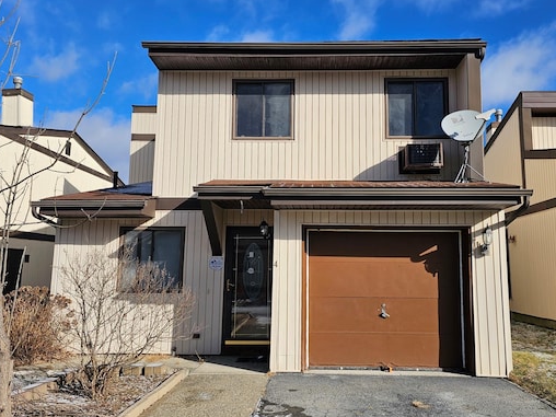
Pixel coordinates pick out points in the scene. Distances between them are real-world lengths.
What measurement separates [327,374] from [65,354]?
4.83 metres

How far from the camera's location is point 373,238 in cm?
770

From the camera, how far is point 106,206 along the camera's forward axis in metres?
8.44

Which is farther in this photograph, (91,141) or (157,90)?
(91,141)

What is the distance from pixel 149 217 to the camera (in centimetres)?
867

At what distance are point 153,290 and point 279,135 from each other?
12.9ft

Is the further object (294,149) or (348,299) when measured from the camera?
(294,149)

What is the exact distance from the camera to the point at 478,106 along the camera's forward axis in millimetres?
8267

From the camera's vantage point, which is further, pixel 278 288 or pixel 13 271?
pixel 13 271

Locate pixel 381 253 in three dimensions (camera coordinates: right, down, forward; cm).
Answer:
(183, 79, 764)

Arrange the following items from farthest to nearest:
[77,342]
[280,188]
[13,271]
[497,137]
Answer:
[497,137] → [13,271] → [77,342] → [280,188]

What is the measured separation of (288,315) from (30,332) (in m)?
4.33

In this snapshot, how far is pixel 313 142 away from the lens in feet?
29.5

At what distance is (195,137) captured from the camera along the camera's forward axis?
915cm

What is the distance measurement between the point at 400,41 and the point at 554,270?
24.7 feet

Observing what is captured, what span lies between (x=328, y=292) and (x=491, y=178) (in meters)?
12.1

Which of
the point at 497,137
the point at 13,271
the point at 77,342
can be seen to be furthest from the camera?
the point at 497,137

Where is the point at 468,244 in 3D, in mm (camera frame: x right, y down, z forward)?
(3216, 608, 7194)

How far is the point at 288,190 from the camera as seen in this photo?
694cm

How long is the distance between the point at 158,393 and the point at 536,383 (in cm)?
543

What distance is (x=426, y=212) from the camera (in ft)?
24.2

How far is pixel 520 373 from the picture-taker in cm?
674

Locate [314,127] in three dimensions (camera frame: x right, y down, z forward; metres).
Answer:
(0.77, -1.67, 9.02)
